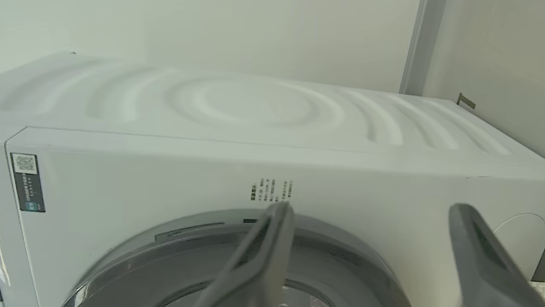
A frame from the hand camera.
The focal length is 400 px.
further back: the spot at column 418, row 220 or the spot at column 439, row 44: The spot at column 439, row 44.
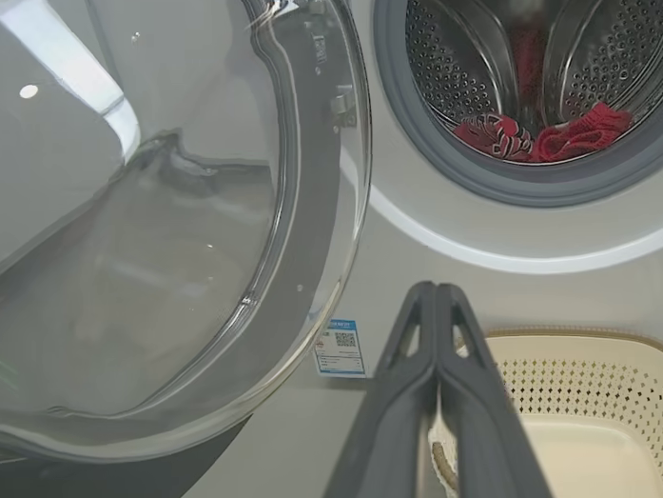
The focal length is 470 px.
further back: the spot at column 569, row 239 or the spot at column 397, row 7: The spot at column 569, row 239.
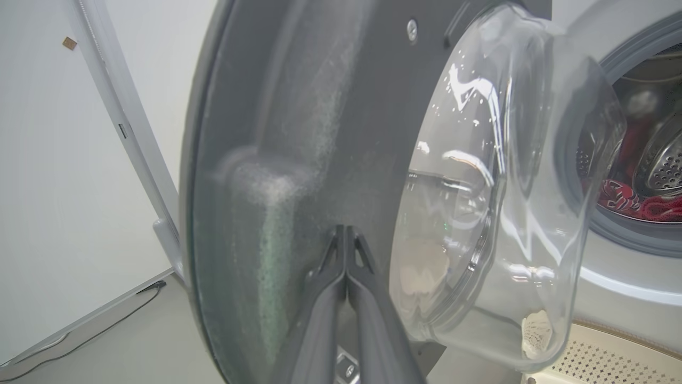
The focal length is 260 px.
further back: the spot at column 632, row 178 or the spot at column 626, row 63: The spot at column 632, row 178.
